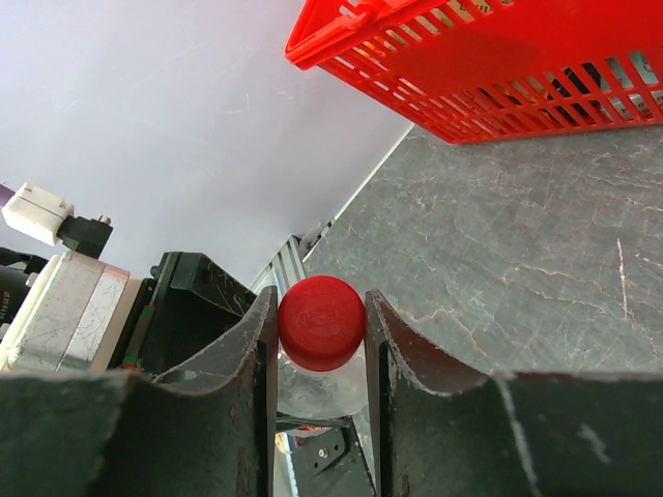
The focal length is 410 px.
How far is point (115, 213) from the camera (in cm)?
65.7
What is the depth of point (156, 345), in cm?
19.4
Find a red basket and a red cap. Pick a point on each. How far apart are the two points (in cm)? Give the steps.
Red basket: at (472, 69), depth ~ 34.0 cm
Red cap: at (321, 311), depth ~ 13.6 cm
Gap in the image plane ~ 21.2 cm
Depth gap = 34.0 - 13.6 = 20.4 cm
Total distance = sqrt(gap in the image plane**2 + depth gap**2) = sqrt(21.2**2 + 20.4**2) = 29.4 cm
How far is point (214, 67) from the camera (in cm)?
56.4
